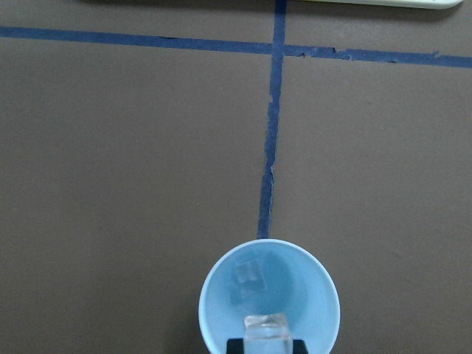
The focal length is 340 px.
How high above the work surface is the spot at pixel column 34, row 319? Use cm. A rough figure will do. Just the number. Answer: 0
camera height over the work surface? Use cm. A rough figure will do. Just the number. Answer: 28
